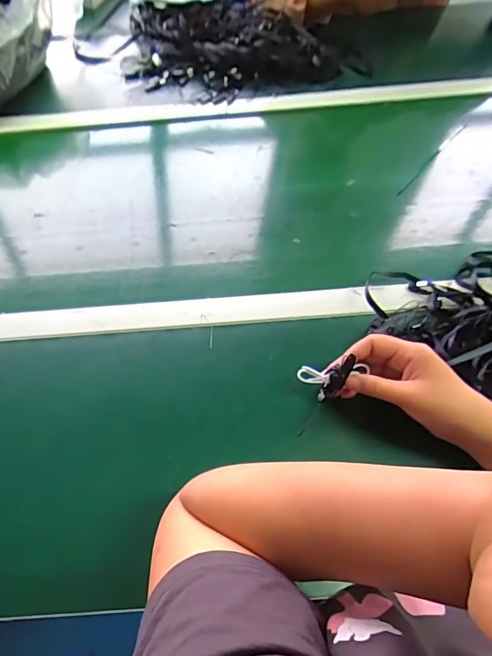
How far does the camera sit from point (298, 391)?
444mm

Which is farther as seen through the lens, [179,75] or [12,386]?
[179,75]

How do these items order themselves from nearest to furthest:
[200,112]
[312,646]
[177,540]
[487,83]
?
1. [312,646]
2. [177,540]
3. [200,112]
4. [487,83]

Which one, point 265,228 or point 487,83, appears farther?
point 487,83

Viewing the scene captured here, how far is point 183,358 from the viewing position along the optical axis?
0.458 meters

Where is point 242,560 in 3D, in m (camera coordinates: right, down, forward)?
(-0.004, 0.137, 0.214)

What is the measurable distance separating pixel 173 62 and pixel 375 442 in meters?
0.774

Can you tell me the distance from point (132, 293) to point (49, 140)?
1.484 ft

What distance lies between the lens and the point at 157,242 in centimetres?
57.5

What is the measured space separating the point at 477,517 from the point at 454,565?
0.024 m

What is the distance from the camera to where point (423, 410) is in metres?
0.386

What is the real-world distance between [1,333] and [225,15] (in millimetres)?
770

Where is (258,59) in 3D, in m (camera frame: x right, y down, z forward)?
(0.000, -0.454, 0.832)

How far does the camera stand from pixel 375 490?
20.1 cm

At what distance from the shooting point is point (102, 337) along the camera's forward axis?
0.462 metres

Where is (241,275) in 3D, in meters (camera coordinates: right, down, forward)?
(-0.016, -0.058, 0.553)

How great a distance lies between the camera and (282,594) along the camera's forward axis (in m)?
0.192

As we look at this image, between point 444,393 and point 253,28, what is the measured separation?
29.77 inches

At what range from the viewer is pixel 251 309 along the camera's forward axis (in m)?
0.504

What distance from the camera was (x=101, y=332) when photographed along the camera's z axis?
0.465 m

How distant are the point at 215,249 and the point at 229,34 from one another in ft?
1.692

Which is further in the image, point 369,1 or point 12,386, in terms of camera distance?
point 369,1

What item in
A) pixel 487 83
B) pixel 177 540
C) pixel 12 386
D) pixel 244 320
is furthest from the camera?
pixel 487 83
